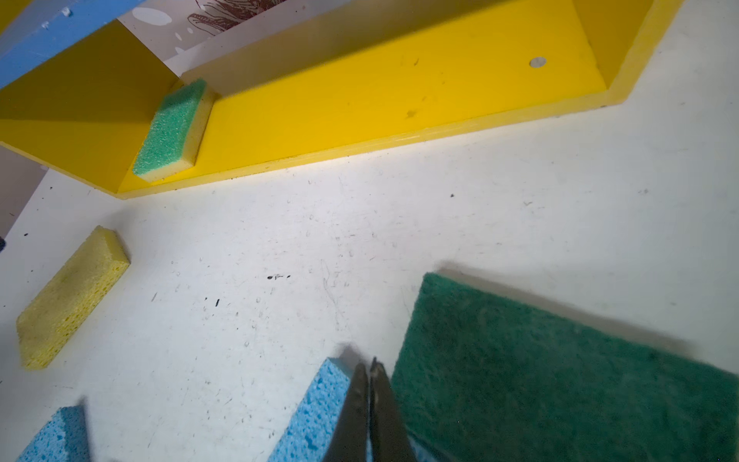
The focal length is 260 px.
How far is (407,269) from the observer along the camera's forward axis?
0.167m

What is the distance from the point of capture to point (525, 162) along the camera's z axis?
0.166 m

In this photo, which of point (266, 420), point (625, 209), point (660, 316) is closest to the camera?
point (660, 316)

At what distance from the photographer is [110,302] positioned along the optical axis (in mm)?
262

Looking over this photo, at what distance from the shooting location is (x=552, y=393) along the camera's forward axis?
0.346 feet

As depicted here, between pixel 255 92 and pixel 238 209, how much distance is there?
0.442ft

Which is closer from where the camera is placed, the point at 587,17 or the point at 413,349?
the point at 413,349

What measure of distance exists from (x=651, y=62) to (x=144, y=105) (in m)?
0.529

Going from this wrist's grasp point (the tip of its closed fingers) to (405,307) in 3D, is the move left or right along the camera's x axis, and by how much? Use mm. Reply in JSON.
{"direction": "right", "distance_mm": 23}

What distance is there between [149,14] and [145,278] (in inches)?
19.15

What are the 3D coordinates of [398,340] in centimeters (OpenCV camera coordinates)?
(1.8, 6.2, 15.2)

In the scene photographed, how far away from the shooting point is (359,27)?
270mm

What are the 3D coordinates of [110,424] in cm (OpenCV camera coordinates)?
(-20.1, 14.4, 20.2)

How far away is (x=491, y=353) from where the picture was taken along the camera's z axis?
4.64 inches

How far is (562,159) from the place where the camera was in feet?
0.521

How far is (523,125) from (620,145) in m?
0.053

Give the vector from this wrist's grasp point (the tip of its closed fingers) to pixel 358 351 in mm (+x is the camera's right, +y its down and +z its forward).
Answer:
(-5, 20, 63)

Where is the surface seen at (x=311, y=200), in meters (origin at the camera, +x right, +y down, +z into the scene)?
(-0.048, -0.021, 0.219)

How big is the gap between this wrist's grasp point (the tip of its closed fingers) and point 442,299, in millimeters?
59

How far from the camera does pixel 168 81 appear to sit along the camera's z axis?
389 millimetres

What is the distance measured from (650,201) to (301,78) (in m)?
0.289

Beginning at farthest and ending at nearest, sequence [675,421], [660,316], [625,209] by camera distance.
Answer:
1. [625,209]
2. [660,316]
3. [675,421]

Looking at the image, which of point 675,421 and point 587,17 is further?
point 587,17

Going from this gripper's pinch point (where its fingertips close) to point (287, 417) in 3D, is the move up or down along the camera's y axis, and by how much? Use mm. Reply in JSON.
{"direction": "down", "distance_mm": 58}

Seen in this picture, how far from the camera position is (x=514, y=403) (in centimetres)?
10.9

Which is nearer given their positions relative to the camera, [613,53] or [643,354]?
[643,354]

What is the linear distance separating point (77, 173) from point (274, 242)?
0.270m
